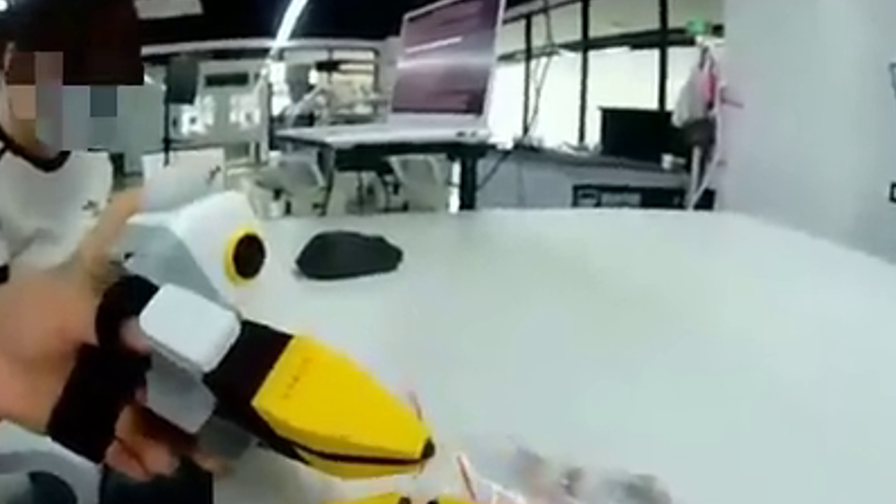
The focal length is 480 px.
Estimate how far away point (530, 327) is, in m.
0.34
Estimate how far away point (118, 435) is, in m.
0.18
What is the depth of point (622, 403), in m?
0.24
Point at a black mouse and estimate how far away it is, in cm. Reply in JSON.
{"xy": [334, 257], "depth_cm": 42.7}
